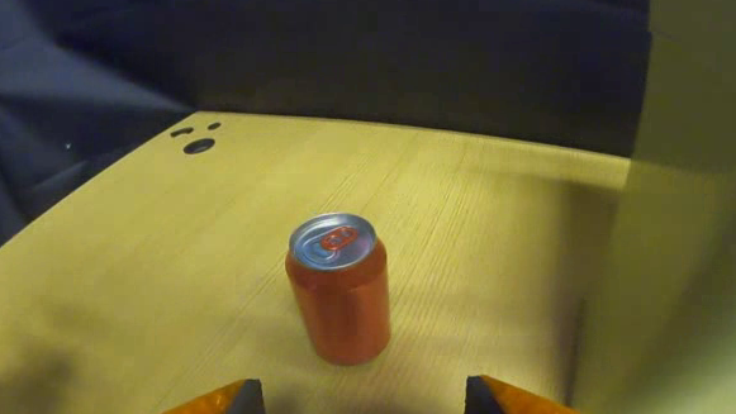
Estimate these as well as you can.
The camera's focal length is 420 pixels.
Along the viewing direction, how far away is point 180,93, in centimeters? About 44.3 centimeters
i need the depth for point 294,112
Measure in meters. About 0.419 meters
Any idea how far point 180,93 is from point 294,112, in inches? About 6.2 inches
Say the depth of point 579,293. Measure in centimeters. About 20.3 centimeters
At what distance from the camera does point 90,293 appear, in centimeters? About 23.6 centimeters
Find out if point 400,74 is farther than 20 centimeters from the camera Yes
